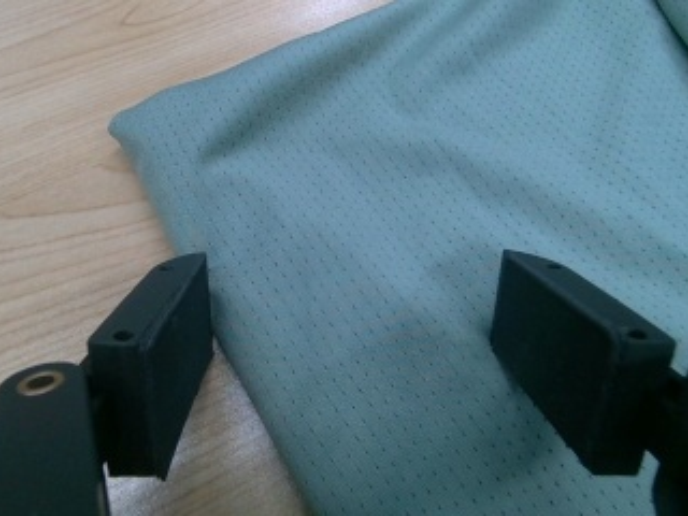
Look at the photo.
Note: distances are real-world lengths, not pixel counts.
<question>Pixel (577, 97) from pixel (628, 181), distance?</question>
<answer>roughly 28 mm</answer>
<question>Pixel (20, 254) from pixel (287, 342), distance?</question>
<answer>roughly 72 mm</answer>
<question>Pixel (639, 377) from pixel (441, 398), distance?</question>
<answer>roughly 33 mm</answer>
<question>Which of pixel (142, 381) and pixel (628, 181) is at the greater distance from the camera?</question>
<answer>pixel (628, 181)</answer>
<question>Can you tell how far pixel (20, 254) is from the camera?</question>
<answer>roughly 106 mm</answer>
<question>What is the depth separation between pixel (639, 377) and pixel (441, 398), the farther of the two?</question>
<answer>roughly 23 mm</answer>
